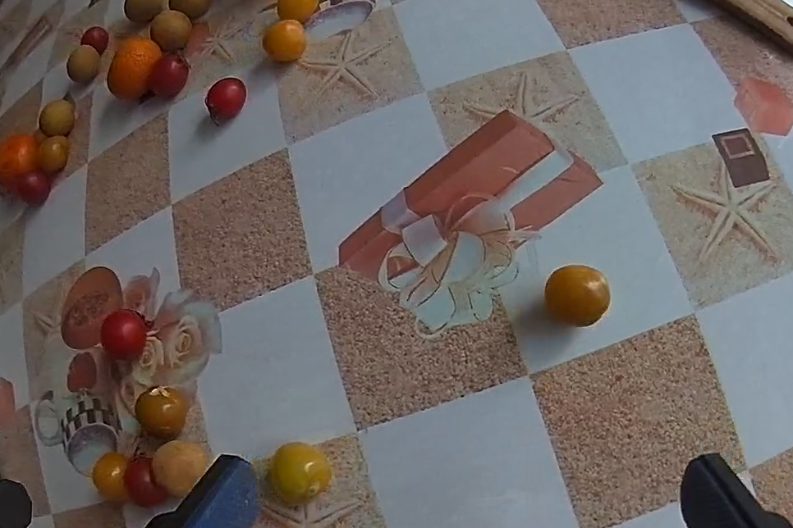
### Is the lone yellow tomato at (x=577, y=295) too wide to fit between the fingers when they open to 1 centimetre? Format: JSON
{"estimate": true}

### Holding the camera still, in which sideways direction must the lone yellow tomato at (x=577, y=295) be moved to be centred in the image? Format: JSON
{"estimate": "left"}

